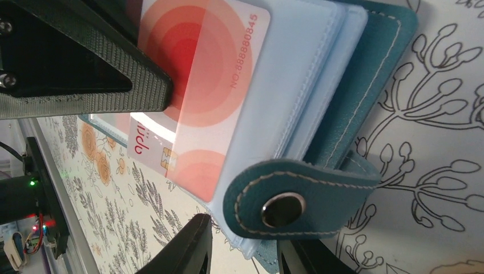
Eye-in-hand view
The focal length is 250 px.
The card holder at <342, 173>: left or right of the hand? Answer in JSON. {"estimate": "right"}
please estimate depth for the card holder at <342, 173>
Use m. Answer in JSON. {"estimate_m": 0.061}
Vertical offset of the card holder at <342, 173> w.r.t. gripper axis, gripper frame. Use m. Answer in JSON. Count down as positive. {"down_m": -0.038}
